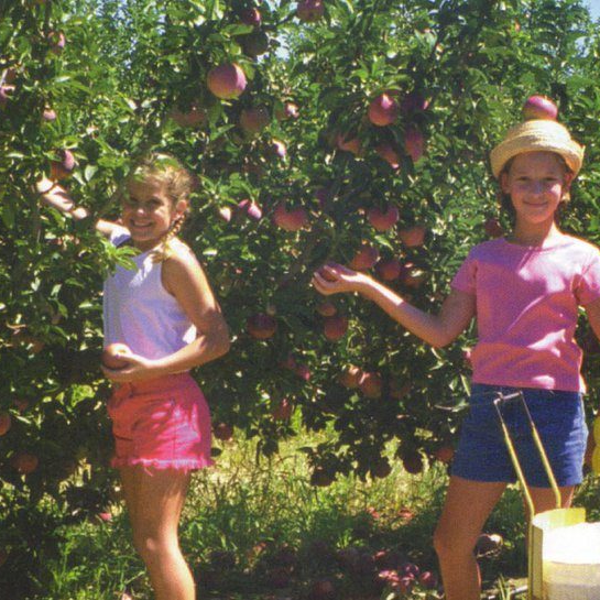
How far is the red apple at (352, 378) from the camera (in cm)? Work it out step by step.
Endpoints: (339, 376), (363, 376)
Actual size ≈ 7.6 cm
Size in pixels = 363 - 339 = 24 px
Focal length ≈ 1070 px
Distance from the camera = focal length · actual size / size in pixels = 1070 · 7.6 / 24 = 338.8 cm
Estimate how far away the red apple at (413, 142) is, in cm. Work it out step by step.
Endpoints: (415, 128), (414, 161)
Actual size ≈ 8.6 cm
Size in pixels = √((415 - 414)² + (161 - 128)²) = 33 px
Distance from the camera = focal length · actual size / size in pixels = 1070 · 8.6 / 33 = 278.8 cm
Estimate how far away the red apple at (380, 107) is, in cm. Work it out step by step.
Endpoints: (382, 92), (382, 126)
Actual size ≈ 8.6 cm
Size in pixels = 126 - 92 = 34 px
Distance from the camera = focal length · actual size / size in pixels = 1070 · 8.6 / 34 = 270.6 cm
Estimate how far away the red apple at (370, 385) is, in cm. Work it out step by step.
Endpoints: (372, 372), (372, 398)
Actual size ≈ 8.2 cm
Size in pixels = 398 - 372 = 26 px
Distance from the camera = focal length · actual size / size in pixels = 1070 · 8.2 / 26 = 337.5 cm
